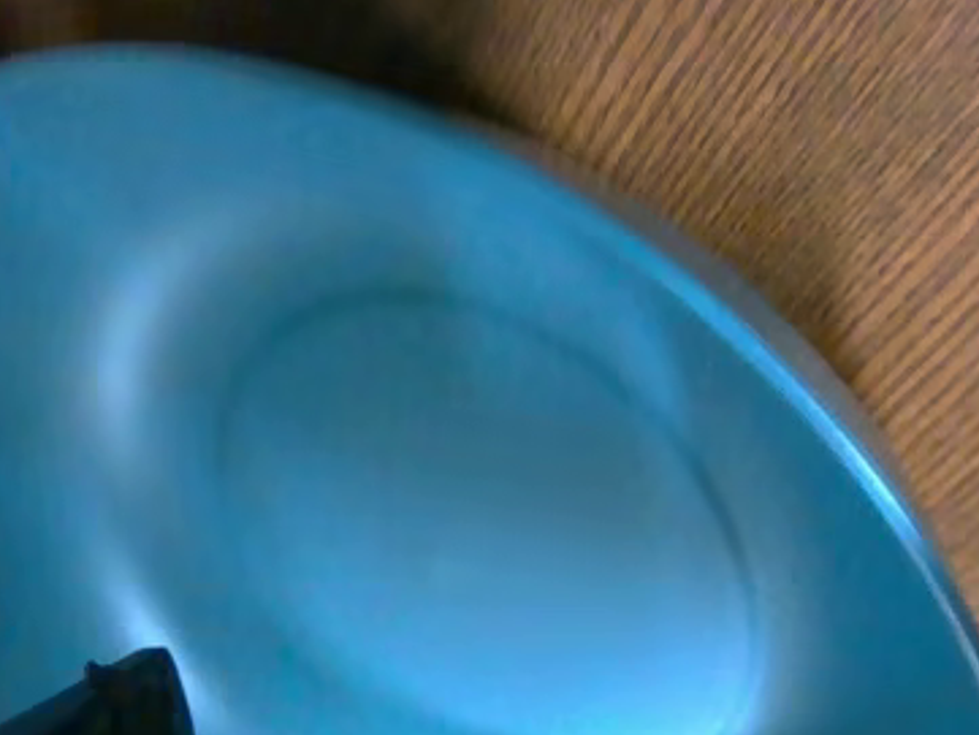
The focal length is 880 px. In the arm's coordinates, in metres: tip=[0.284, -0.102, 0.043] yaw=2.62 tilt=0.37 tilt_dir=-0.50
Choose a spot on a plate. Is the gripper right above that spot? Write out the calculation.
Plate: at (302, 405)
Spot straight below the gripper: (724, 476)
Error right in the picture ~ -0.081 m
Error up in the picture ~ -0.004 m
Picture right, in the arm's axes = (cos(yaw), sin(yaw)) = (cos(2.62), sin(2.62)) = (-0.867, 0.498)
Picture up, in the arm's axes = (-sin(yaw), cos(yaw)) = (-0.498, -0.867)
Move = error right * picture right + error up * picture up = -0.081 * (-0.867, 0.498) + (-0.004) * (-0.498, -0.867) = (0.072, -0.037) m
Target = tip + move = (0.284, -0.102) + (0.072, -0.037) = (0.356, -0.139) m
Distance to move = sqrt(0.072**2 + (-0.037)**2) = 0.081 m
Lined up (within 0.02 m)? 0.081 >= 0.02, so no
